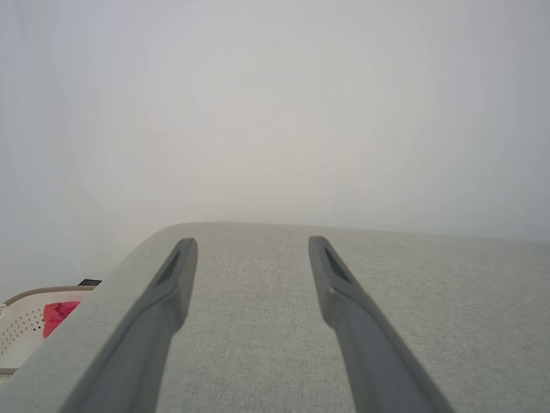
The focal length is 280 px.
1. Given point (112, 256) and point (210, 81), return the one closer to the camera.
Point (210, 81)
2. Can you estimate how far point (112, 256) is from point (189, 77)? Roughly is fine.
About 0.60 meters
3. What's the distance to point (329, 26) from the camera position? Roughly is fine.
About 0.55 meters
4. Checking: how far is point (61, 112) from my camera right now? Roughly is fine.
About 0.63 meters
